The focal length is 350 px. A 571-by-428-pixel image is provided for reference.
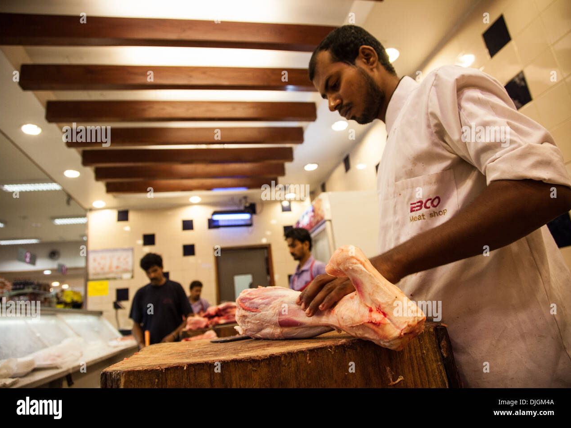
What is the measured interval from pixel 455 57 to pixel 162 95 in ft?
11.9

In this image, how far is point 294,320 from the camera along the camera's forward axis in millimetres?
1183

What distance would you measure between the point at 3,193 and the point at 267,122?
370 cm

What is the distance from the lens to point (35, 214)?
18.1ft

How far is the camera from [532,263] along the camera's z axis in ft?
3.41

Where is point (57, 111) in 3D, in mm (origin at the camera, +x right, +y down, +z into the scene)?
(-2821, -1271, 4311)

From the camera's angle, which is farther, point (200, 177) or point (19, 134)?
point (200, 177)

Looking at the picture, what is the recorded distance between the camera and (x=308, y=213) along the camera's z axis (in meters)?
6.06

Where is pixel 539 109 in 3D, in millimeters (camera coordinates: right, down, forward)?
(2022, -836, 2777)

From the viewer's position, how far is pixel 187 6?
3.45 m

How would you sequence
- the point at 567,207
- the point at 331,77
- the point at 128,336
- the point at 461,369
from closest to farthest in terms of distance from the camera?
the point at 567,207 → the point at 461,369 → the point at 331,77 → the point at 128,336

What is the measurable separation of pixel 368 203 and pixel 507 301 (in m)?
4.28

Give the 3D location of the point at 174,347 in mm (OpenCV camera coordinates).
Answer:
(-431, 521, 1358)

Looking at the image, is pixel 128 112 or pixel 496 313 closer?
pixel 496 313

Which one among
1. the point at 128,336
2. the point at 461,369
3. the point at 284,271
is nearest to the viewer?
the point at 461,369

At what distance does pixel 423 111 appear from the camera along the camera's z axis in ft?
3.83

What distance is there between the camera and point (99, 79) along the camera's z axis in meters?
3.81

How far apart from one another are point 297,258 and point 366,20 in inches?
110

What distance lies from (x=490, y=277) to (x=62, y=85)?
14.5 ft

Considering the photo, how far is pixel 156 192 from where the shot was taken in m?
6.70

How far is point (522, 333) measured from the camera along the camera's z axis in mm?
997

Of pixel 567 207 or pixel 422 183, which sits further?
pixel 422 183

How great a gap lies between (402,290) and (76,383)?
3.93m
